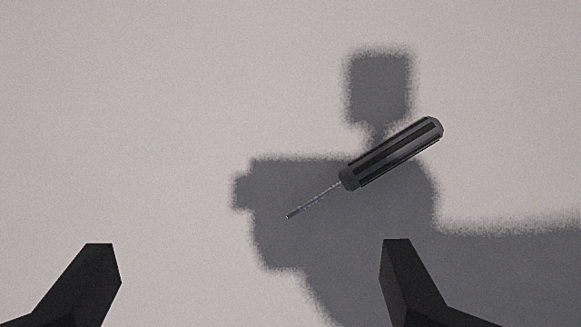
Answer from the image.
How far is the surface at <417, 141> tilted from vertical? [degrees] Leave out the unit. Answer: 83
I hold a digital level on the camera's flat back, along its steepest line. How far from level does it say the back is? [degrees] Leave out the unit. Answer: 3
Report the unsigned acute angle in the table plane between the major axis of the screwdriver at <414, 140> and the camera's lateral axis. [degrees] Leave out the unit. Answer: 32
